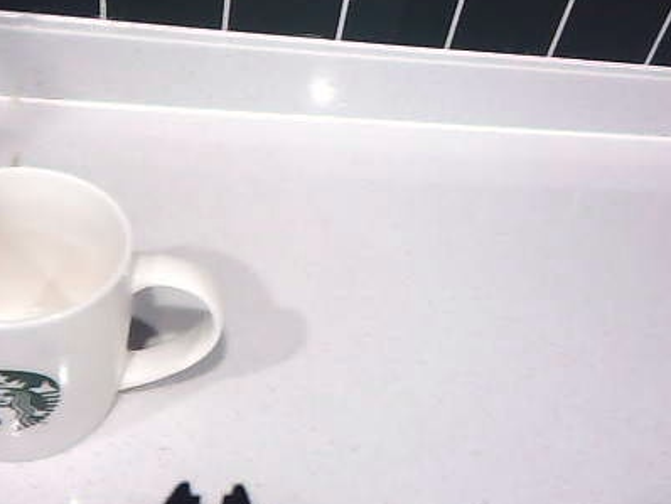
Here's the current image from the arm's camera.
what depth is the point at [282, 46] at

0.502 metres

If you measured straight from the point at [579, 299] to the point at [461, 127] with a ruler, what would you get?

0.169 metres

Estimate the distance from the camera to the point at [263, 238].

0.439 metres

Depth estimate for the point at [147, 300], please.

0.388 metres

Depth check: is the point at [538, 85] in front of the point at [579, 299] from the camera's point of view?

No

need distance the point at [590, 211] to the point at [147, 300]

0.304 metres

Depth estimate for the point at [590, 211], please.

0.524 metres

